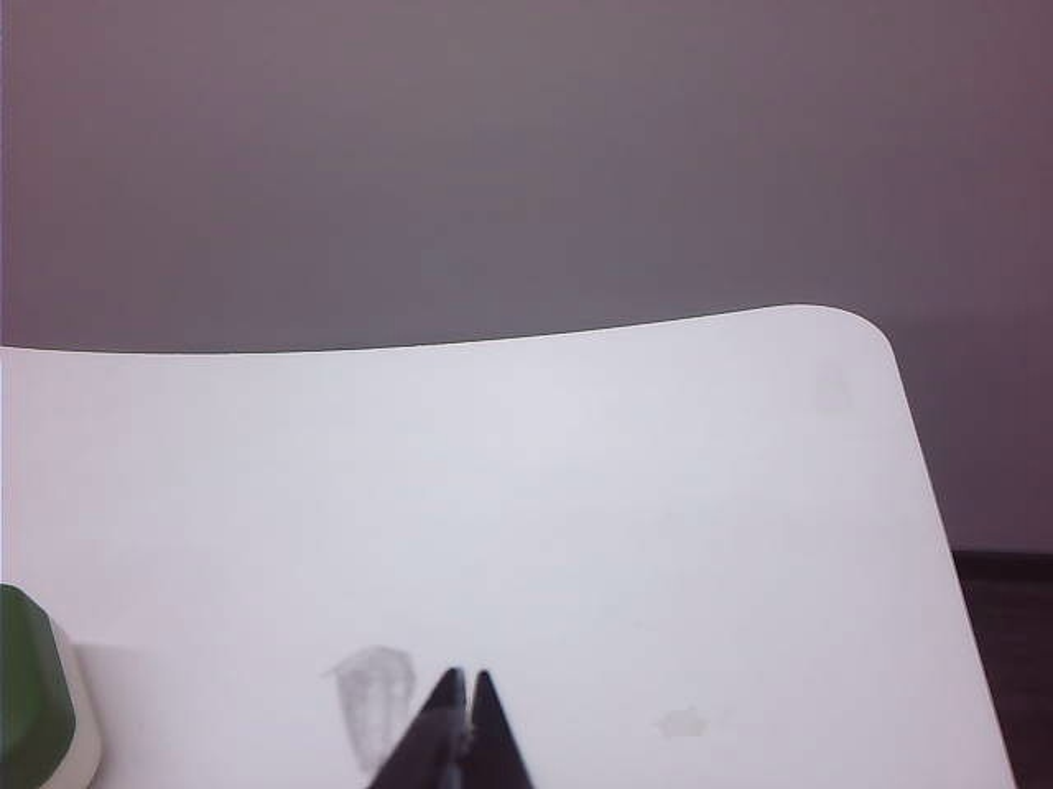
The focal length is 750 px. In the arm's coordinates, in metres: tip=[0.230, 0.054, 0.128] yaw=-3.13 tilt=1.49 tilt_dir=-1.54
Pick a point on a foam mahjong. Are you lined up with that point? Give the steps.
Foam mahjong: at (33, 692)
Spot straight below the gripper: below the image
Error right in the image ≈ -0.211 m
Error up in the image ≈ 0.101 m
Image right, in the arm's axes = (cos(yaw), sin(yaw)) = (cos(-3.13), sin(-3.13)) = (-1.000, -0.012)
Image up, in the arm's axes = (-sin(yaw), cos(yaw)) = (0.012, -1.000)
Move = error right · image right + error up · image up = -0.211 · (-1.000, -0.012) + 0.101 · (0.012, -1.000) = (0.212, -0.098) m
New position = tip + move = (0.230, 0.054) + (0.212, -0.098) = (0.442, -0.044) m
Length of the move = √(0.212² + (-0.098)²) = 0.234 m
Lined up (within 0.02 m)? 0.234 ≥ 0.02, so no
